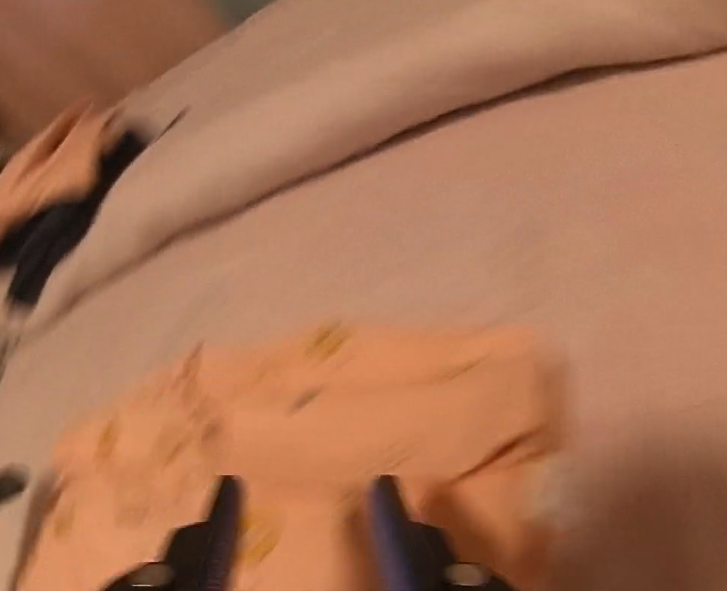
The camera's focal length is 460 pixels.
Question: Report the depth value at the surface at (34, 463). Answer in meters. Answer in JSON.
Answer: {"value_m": 0.345}

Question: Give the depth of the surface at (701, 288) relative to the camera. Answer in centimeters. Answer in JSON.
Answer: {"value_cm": 14.6}

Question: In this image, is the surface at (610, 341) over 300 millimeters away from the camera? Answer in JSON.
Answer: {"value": false}

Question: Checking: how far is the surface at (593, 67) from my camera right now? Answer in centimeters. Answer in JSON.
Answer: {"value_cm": 27.9}

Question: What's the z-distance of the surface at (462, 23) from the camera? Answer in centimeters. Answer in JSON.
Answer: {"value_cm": 28.6}

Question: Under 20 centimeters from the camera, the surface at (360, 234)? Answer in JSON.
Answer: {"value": false}

